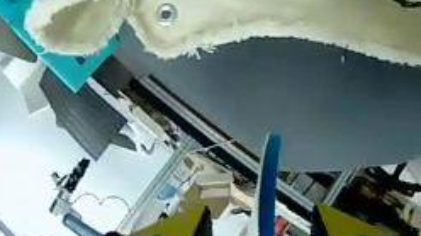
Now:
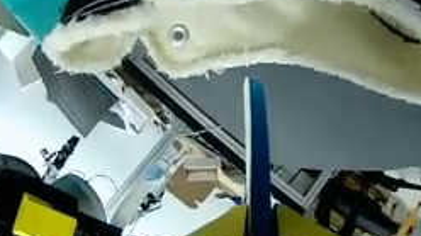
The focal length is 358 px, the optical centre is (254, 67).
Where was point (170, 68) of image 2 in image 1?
[159, 48]
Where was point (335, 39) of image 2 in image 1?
[328, 7]
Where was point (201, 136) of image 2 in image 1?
[211, 152]
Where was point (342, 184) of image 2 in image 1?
[357, 192]
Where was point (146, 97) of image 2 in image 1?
[155, 115]
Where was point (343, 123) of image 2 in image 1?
[350, 114]
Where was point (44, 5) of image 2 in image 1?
hidden
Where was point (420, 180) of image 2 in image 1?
out of view
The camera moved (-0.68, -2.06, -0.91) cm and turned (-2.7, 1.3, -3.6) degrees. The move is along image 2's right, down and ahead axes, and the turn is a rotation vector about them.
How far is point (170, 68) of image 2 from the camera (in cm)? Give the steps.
In image 1: (159, 48)
Lens distortion: small
Corrected for the turn = (159, 48) rotated by (2.7, -1.3, 3.6) degrees = (152, 25)
Parallax in y = 25 − 68 = -43 px
Pixels from centre = 25 − 67 = -42 px
Depth = (focal length × move down − pixels from centre × move ahead) ÷ parallax = (358 × (-2.06) − (-42) × (-0.91)) ÷ (-43) = (-737.48 − 38.22) ÷ (-43) = -775.7 ÷ (-43) = 18.0 cm
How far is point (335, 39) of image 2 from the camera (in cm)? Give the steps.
In image 1: (328, 7)
Lens distortion: small
Corrected for the turn = (328, 7) rotated by (2.7, -1.3, 3.6) degrees = (324, -6)
Parallax in y = -6 − 39 = -45 px
Pixels from centre = -6 − 67 = -73 px
Depth = (focal length × move down − pixels from centre × move ahead) ÷ parallax = (358 × (-2.06) − (-73) × (-0.91)) ÷ (-45) = (-737.48 − 66.43) ÷ (-45) = -803.91 ÷ (-45) = 17.9 cm
